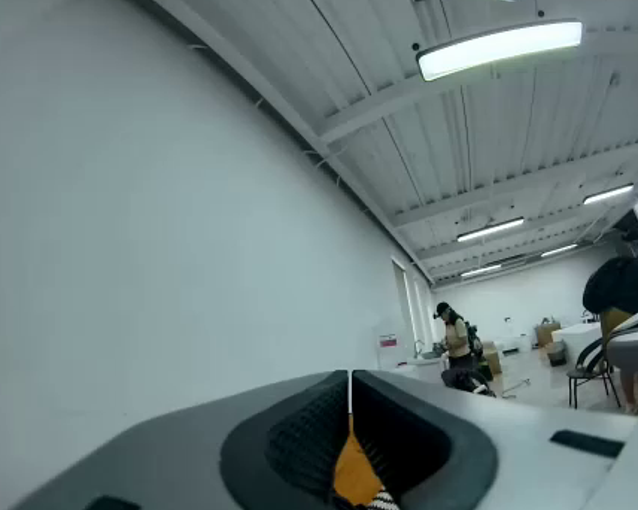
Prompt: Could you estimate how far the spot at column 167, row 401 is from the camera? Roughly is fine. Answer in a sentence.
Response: Seen from the camera, the spot at column 167, row 401 lies at a depth of 59 centimeters.

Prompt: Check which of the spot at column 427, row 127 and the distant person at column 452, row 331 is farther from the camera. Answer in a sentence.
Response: Of the spot at column 427, row 127 and the distant person at column 452, row 331, the more remote from the camera is the distant person at column 452, row 331.

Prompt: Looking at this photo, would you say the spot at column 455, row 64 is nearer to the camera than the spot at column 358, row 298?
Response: Yes

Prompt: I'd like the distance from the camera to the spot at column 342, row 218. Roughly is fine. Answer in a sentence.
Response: Seen from the camera, the spot at column 342, row 218 lies at a depth of 214 centimeters.

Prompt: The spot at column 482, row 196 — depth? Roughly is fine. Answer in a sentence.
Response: The spot at column 482, row 196 sits 245 centimeters from the camera.

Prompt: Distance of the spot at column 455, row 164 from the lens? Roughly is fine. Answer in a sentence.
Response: From where the picture was taken, the spot at column 455, row 164 is about 216 centimeters away.

